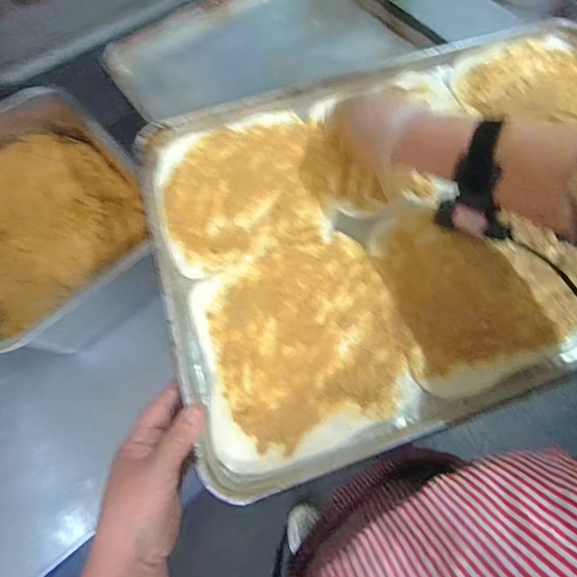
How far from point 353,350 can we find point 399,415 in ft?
0.221

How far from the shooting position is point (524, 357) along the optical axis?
0.391m

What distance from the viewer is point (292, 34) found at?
581mm

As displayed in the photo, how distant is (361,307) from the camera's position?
413 mm

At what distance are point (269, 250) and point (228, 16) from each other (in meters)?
0.421

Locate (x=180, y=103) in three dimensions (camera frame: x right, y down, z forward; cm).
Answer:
(-14.9, -25.6, 54.9)

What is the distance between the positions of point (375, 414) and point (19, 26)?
0.885 m

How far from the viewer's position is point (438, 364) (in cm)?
39.3

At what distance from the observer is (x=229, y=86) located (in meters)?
0.564

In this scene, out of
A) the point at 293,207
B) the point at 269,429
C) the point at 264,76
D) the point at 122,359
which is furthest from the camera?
the point at 122,359

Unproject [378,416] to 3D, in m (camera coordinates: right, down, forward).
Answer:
(0.081, 0.111, 0.383)

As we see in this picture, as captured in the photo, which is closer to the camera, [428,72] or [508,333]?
[508,333]

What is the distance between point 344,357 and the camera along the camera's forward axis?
39.9cm

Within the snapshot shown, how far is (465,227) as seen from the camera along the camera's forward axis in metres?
0.368

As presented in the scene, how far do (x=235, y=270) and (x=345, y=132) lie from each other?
21.4 centimetres

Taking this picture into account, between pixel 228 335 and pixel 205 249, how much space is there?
0.312 ft

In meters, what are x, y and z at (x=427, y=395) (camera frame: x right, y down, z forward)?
(0.127, 0.095, 0.387)

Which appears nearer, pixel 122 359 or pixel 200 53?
pixel 200 53

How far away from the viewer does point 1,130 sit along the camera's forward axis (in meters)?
0.622

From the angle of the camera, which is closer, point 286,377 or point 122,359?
point 286,377

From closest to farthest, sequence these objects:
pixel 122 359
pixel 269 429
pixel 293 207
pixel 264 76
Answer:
pixel 269 429
pixel 293 207
pixel 264 76
pixel 122 359

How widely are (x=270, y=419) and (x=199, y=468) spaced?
6.8cm

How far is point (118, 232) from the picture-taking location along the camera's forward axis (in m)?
0.618
